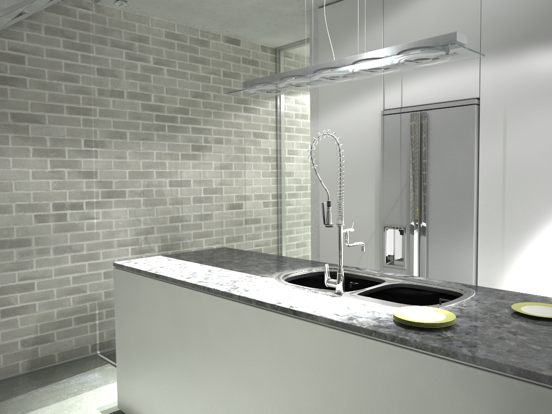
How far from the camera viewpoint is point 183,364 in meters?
2.52

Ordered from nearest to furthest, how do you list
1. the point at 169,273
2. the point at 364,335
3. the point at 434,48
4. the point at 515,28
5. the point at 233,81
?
the point at 364,335 < the point at 434,48 < the point at 169,273 < the point at 515,28 < the point at 233,81

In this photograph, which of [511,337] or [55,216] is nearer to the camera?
[511,337]

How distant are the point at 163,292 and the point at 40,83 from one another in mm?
2198

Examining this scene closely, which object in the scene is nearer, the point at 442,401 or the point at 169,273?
the point at 442,401

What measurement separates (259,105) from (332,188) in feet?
5.51

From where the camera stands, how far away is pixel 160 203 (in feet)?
14.9

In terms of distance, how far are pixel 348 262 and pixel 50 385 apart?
249 cm

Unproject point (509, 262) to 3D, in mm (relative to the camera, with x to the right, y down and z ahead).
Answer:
(1532, 362, 3135)

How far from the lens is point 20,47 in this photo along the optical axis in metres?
3.64

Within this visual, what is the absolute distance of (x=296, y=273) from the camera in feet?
8.75

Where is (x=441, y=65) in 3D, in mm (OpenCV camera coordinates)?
(1179, -1007, 3401)

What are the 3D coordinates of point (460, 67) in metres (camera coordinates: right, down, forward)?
(1.28, -0.96, 3.30)

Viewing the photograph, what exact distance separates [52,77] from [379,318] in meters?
3.31

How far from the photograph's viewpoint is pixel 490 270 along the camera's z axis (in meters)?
3.22

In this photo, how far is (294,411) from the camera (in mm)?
1936

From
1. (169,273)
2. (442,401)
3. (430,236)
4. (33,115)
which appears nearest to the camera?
(442,401)

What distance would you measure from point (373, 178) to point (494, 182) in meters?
0.95

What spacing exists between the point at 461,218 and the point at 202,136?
2.65m

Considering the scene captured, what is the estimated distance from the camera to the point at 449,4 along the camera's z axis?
3.34m

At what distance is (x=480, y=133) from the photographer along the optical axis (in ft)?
10.6

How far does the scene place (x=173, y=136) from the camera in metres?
4.60

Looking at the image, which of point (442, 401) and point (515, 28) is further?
point (515, 28)
